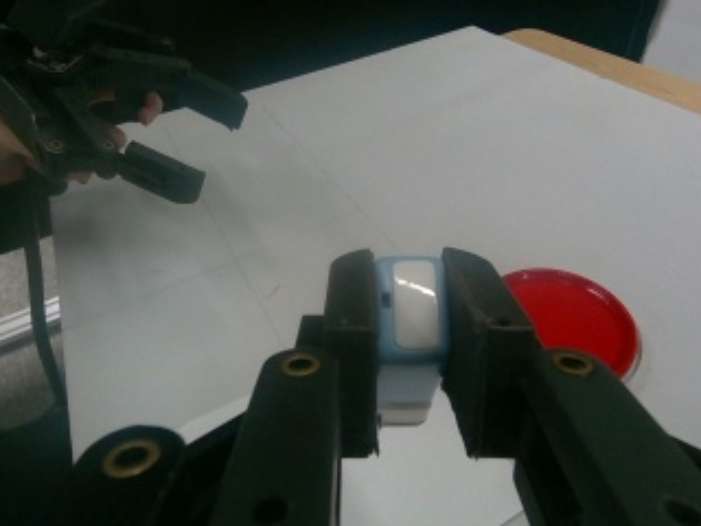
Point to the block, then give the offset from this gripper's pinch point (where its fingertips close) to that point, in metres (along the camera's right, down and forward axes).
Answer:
(412, 323), offset (0.000, 0.003, -0.022)

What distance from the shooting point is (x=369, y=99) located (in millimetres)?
456

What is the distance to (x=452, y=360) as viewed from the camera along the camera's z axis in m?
0.087

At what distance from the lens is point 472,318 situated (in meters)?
0.078

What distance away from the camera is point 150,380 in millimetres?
249

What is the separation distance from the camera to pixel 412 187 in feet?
1.141

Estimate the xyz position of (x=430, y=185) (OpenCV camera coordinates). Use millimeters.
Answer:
(59, -57, 349)

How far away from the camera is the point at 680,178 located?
1.059 feet

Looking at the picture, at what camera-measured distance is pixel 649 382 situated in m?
0.216

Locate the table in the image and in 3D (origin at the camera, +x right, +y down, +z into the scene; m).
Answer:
(213, 147), at (-0.118, -0.100, 0.415)

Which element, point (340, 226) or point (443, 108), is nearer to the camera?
point (340, 226)

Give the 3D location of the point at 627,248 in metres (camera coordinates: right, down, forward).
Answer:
(0.167, -0.009, 0.280)

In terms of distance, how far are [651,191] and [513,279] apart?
5.70 inches

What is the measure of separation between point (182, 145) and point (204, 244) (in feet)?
0.470

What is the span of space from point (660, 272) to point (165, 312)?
11.28 inches

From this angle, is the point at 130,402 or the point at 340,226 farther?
the point at 340,226

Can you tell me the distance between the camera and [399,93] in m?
0.460

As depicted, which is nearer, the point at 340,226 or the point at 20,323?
the point at 340,226

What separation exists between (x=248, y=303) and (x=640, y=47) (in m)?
1.540
